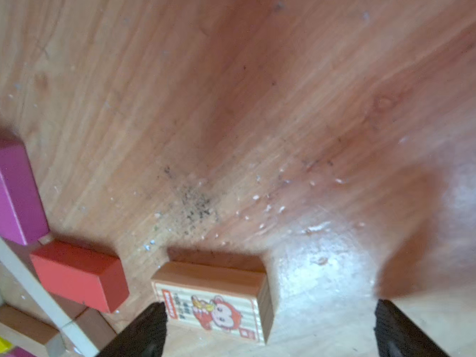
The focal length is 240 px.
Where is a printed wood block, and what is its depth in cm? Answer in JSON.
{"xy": [213, 298], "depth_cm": 11.5}
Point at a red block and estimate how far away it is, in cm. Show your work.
Location: (83, 275)
Edges: (32, 261), (128, 290)
Span in pixels = sqrt((128 - 32)^2 + (290 - 261)^2) = 100 px
Real span: about 6.6 cm
Distance from the camera = focal length * real span / span in pixels = 240 * 6.6 / 100 = 15.8 cm
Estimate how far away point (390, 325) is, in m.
0.084
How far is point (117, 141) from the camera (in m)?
0.120
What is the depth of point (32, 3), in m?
0.108
